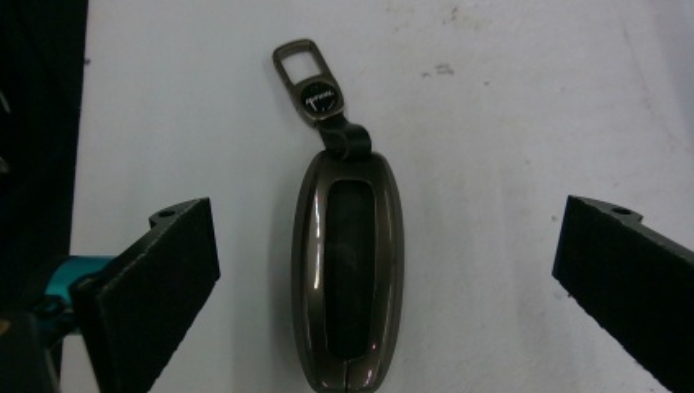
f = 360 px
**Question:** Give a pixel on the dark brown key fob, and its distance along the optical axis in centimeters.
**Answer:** (347, 271), 13 cm

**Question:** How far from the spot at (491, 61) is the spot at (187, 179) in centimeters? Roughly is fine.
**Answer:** The distance separating the spot at (187, 179) and the spot at (491, 61) is roughly 15 cm.

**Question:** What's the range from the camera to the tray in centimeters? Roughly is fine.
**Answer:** The camera can't see the tray from here.

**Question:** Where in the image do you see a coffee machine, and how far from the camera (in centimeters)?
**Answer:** No coffee machine in view, so I can't say.

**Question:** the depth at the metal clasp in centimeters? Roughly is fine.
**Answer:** The metal clasp is at a depth of 16 cm.

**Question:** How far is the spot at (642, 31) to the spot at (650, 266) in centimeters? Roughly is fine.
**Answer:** A straight line from the spot at (642, 31) to the spot at (650, 266) would be 18 cm long.

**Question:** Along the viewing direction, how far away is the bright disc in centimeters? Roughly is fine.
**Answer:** I can't tell, because I don't see any bright disc.

